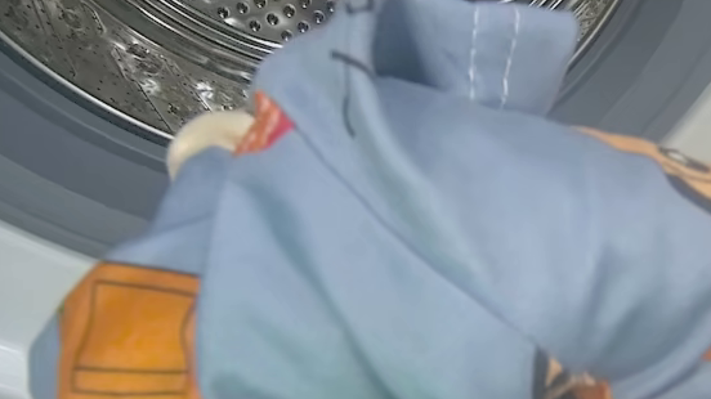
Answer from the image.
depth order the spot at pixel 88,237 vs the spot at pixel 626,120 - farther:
The spot at pixel 88,237
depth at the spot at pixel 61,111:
29.6cm
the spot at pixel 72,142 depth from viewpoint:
28.4cm
